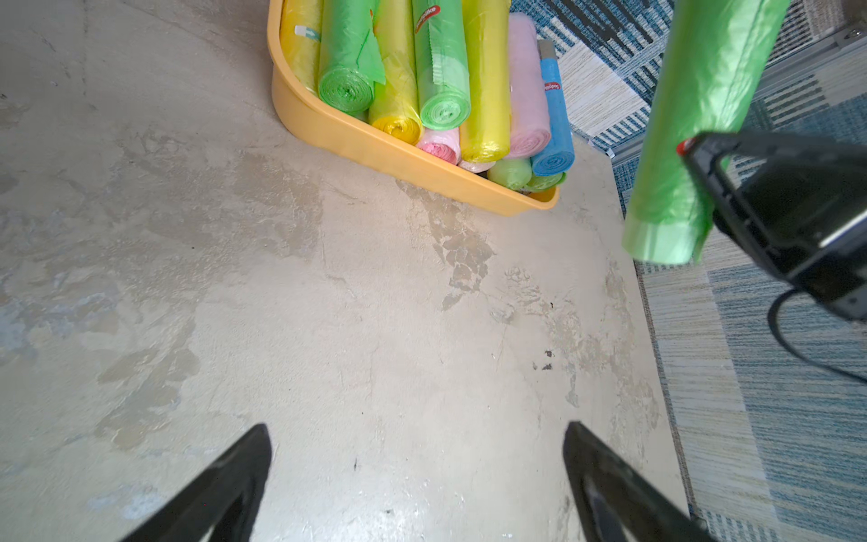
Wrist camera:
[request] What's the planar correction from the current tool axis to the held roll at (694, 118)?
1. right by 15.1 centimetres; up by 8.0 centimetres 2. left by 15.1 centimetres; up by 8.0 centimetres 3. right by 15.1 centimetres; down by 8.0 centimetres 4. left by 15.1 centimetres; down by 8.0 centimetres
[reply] 1
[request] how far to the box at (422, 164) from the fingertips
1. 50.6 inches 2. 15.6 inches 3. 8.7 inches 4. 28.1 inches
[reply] 3
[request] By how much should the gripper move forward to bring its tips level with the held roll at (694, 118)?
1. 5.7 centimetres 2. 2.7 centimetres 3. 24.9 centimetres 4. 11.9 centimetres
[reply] 4
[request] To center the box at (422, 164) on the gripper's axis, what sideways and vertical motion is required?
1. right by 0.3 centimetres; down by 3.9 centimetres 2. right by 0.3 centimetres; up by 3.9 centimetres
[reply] 2
